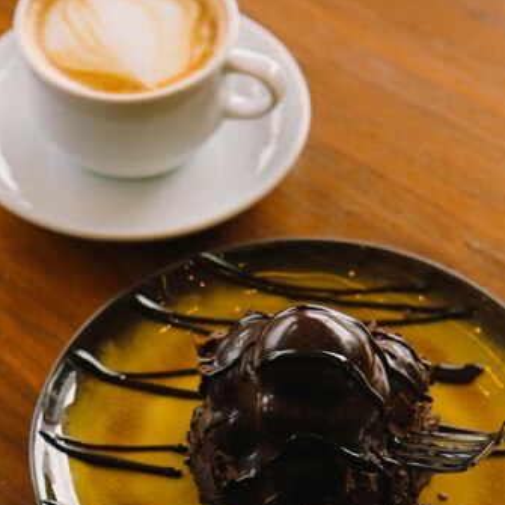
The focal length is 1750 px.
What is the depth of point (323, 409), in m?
0.61
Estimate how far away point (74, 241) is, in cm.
77.4
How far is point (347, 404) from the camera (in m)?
0.61
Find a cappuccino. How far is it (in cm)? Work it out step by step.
Pixel: (125, 23)
Endpoints: (24, 24), (226, 21)
Apparent span = √((226 − 24)² + (24 − 21)²) = 202 px
Physical span ≈ 8.9 cm
Distance from the camera = focal length × physical span / apparent span = 1750 × 8.9 / 202 = 77.1 cm
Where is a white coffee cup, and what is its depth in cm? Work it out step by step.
Pixel: (134, 58)
Endpoints: (17, 12), (270, 109)
Apparent span = √((270 − 17)² + (109 − 12)²) = 271 px
Physical span ≈ 11.8 cm
Distance from the camera = focal length × physical span / apparent span = 1750 × 11.8 / 271 = 76.2 cm
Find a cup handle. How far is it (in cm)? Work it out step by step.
Pixel: (258, 73)
Endpoints: (246, 118), (260, 53)
Apparent span = √((260 − 246)² + (118 − 53)²) = 66 px
Physical span ≈ 2.9 cm
Distance from the camera = focal length × physical span / apparent span = 1750 × 2.9 / 66 = 76.9 cm
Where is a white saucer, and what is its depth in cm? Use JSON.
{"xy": [112, 199], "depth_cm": 76.9}
